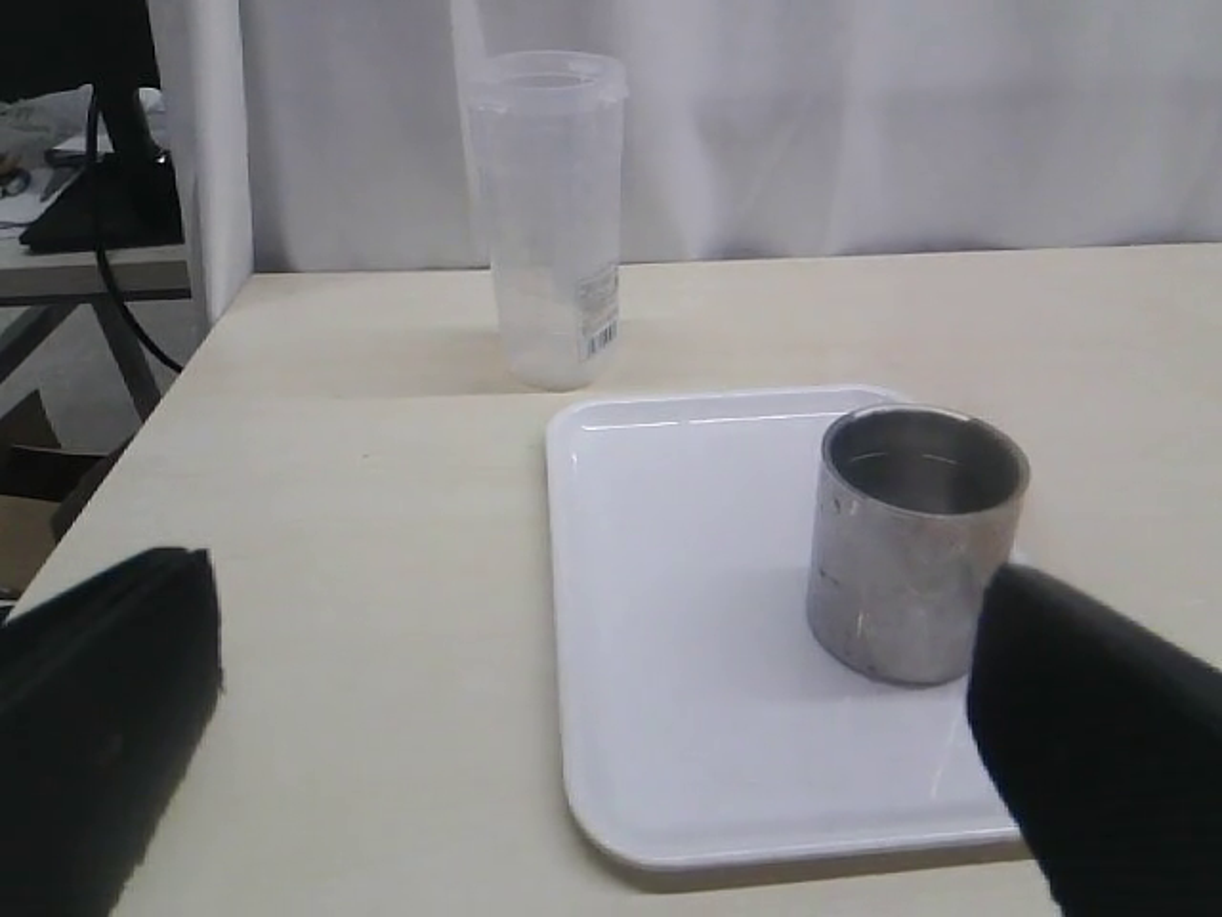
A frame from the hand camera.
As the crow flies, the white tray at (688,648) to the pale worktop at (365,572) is 14.4 cm.
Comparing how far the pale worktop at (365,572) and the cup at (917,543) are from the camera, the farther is the pale worktop.
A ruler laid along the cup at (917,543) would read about 10.2 cm.
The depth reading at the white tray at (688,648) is 36.3 cm.
